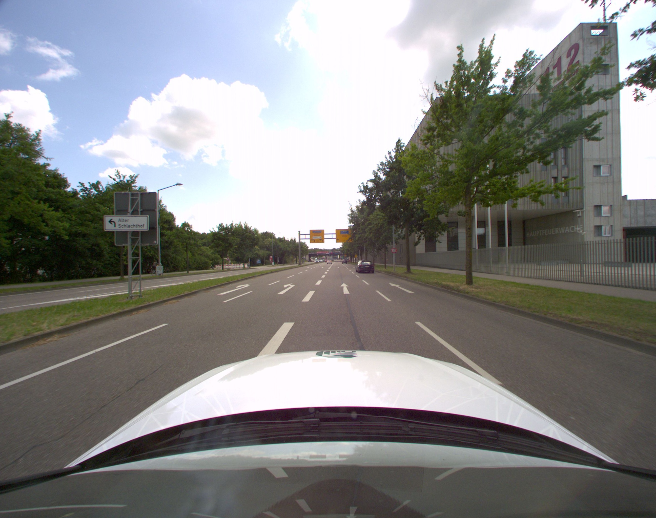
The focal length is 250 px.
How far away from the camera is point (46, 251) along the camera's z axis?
21.0 meters

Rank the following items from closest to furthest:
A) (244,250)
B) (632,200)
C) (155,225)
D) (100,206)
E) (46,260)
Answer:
1. (155,225)
2. (100,206)
3. (46,260)
4. (632,200)
5. (244,250)

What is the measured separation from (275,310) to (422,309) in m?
4.33

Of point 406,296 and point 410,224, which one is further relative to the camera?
point 410,224

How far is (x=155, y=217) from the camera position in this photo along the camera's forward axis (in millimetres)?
9238

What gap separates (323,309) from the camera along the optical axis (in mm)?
7326

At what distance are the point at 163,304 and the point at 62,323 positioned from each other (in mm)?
3091

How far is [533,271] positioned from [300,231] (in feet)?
145

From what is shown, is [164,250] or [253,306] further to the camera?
[164,250]

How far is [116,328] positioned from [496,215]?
4140 cm

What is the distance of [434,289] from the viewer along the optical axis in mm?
12195

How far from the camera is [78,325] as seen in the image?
214 inches

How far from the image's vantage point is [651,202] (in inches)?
1207

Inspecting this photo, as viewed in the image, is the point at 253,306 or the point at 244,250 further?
the point at 244,250

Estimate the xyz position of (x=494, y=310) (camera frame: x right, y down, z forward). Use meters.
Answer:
(4.66, 1.51, 7.07)

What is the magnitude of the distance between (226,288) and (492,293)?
39.9 ft

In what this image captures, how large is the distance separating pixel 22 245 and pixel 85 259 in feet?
16.3

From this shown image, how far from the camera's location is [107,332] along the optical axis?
204 inches

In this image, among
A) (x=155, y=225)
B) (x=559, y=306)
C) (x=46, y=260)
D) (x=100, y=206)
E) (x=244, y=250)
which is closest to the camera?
(x=559, y=306)

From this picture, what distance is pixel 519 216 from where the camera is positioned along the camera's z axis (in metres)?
36.2

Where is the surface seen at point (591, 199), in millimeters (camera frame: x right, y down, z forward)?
(32456, -7199, 30769)

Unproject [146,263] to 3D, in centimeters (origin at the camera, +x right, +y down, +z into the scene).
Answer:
(-2934, 92, 3873)

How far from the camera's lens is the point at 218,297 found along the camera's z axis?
385 inches
